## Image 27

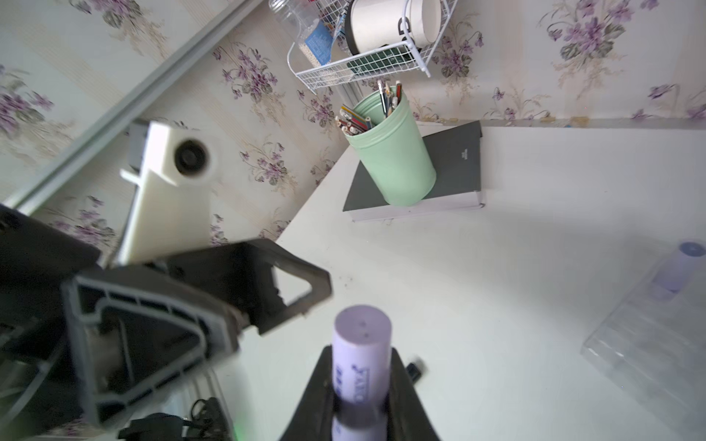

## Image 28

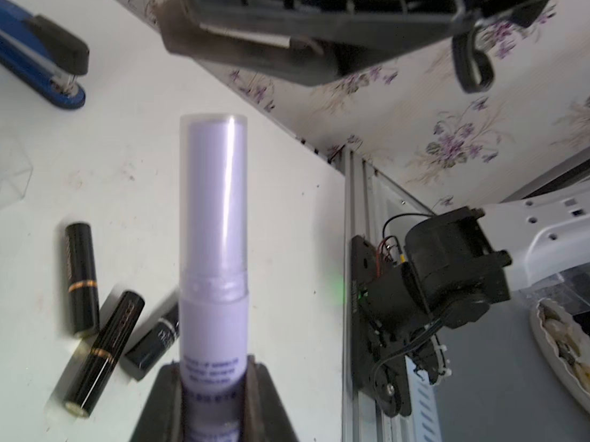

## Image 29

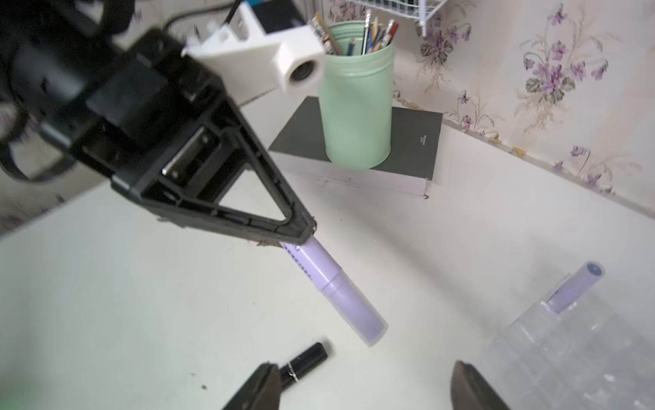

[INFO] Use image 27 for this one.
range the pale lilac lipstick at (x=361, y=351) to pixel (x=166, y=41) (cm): 66.4
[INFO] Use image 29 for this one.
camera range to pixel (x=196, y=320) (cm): 36.6
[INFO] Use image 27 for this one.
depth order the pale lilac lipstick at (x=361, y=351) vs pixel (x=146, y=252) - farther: pixel (x=146, y=252)
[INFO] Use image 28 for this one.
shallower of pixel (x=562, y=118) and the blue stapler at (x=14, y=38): blue stapler at (x=14, y=38)
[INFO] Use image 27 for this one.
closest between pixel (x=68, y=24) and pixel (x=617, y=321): pixel (x=617, y=321)
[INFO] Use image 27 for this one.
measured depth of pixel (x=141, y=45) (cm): 46.4
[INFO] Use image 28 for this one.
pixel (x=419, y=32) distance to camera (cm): 11.7
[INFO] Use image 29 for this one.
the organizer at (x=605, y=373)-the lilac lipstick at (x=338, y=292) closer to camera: lilac lipstick
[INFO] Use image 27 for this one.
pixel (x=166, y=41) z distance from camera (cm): 48.3
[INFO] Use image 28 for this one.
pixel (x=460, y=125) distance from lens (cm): 67.5
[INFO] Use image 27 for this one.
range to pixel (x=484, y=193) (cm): 43.0
